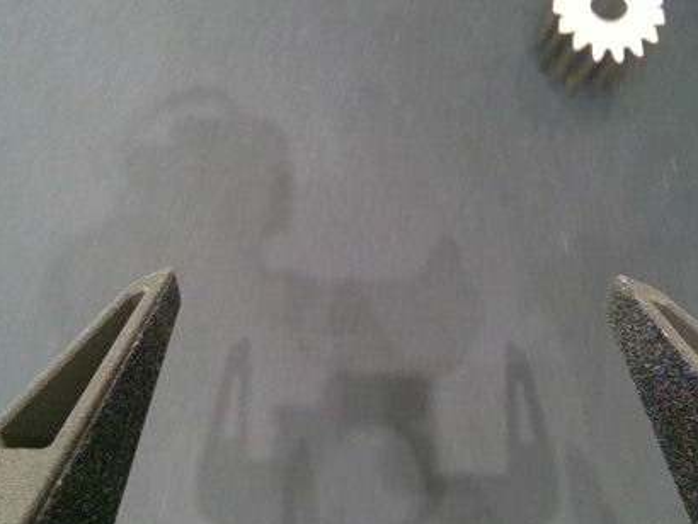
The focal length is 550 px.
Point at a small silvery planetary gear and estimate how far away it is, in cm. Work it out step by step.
Position in the image: (598, 31)
Edge pixels: (540, 45), (642, 45)
Apparent size = 642 - 540 = 102 px
True size ≈ 3.9 cm
Distance = focal length · true size / apparent size = 550 · 3.9 / 102 = 21.0 cm
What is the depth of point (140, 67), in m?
0.225
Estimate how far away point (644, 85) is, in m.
0.231
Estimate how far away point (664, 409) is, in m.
0.102
